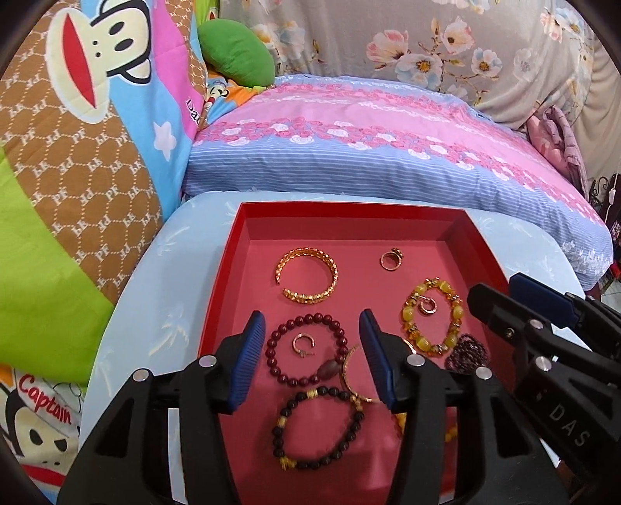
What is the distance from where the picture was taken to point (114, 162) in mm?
181

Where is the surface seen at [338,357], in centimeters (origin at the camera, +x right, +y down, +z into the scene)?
(2.1, 7.9, 16.7)

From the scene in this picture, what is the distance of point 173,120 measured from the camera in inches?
11.03

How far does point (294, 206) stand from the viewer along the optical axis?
222mm

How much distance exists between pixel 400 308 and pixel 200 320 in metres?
0.178

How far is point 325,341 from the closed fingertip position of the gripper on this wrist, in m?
0.062

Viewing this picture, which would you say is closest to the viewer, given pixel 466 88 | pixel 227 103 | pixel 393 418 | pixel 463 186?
pixel 393 418

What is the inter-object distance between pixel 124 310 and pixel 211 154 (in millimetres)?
266

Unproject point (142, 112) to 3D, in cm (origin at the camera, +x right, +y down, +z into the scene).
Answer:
(-21.3, -17.8, 20.7)

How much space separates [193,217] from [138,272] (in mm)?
101

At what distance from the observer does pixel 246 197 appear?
12.20 inches

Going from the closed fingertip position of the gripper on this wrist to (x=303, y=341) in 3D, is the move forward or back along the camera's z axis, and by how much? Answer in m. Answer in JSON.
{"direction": "forward", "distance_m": 0.049}

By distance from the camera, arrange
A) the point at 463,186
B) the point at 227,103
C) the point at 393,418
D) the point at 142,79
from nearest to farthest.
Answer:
the point at 393,418 < the point at 142,79 < the point at 463,186 < the point at 227,103

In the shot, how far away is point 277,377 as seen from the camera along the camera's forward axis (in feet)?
0.518

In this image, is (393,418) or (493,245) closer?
(393,418)

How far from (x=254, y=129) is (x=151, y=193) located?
230 mm

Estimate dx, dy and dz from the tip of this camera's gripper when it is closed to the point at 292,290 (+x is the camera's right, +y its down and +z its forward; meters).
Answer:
(-0.016, -0.001, 0.081)

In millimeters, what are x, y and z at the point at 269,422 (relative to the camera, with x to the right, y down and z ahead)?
(-29, 119, 135)

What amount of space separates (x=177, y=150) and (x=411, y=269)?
36.0 cm

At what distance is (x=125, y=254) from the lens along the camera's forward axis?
0.686 ft

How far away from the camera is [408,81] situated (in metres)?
0.802

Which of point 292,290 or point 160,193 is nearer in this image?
point 292,290

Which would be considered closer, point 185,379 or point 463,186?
point 185,379

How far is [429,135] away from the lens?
16.79 inches

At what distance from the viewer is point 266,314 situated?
19.5 cm

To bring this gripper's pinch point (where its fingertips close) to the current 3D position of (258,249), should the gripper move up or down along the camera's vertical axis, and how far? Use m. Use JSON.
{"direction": "up", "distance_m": 0.038}

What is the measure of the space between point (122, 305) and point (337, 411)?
22.7 centimetres
